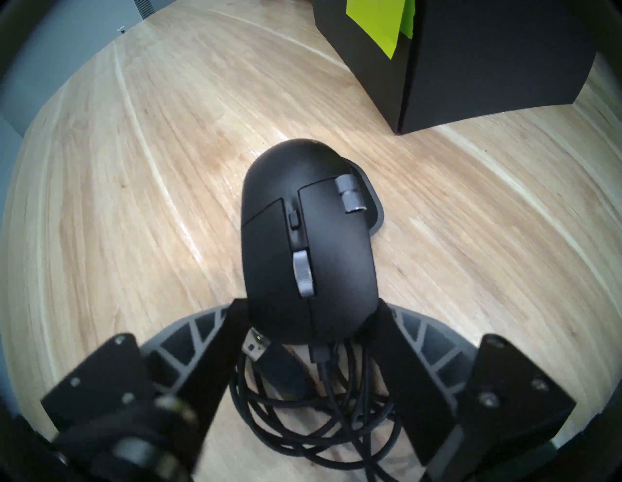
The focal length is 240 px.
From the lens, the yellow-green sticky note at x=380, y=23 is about 113 millimeters away.
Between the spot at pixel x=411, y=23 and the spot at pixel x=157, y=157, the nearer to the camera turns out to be the spot at pixel x=411, y=23.
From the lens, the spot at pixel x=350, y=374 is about 107 millimeters away.
